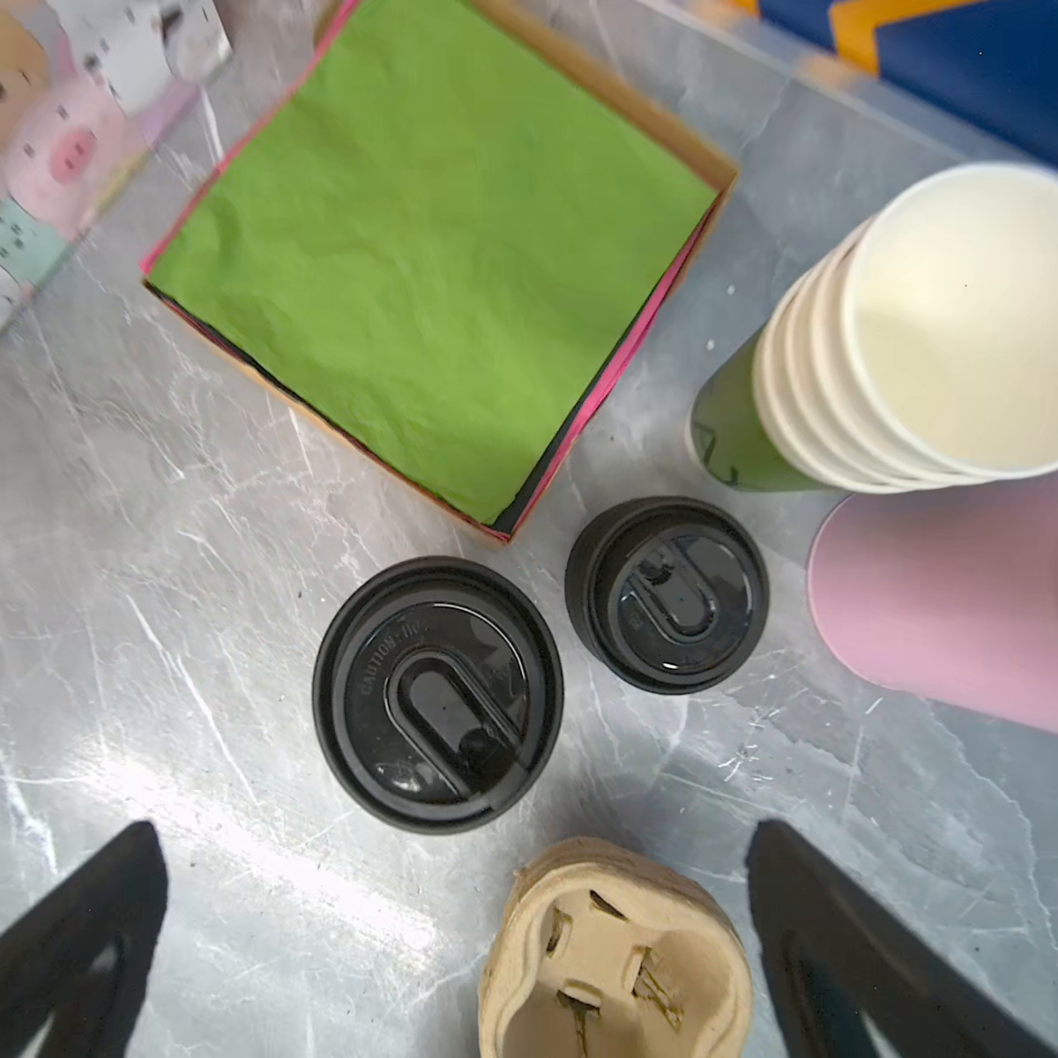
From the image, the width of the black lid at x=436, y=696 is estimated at 8.5 centimeters.
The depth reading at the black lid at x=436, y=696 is 19.7 centimeters.
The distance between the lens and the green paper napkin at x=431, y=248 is 28.6 centimeters.
